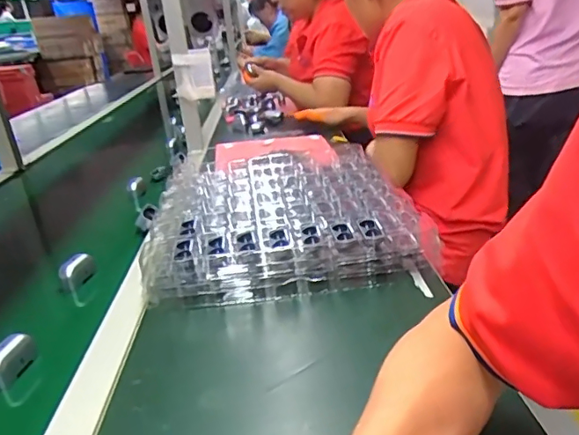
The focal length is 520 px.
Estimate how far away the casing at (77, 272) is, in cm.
67.5
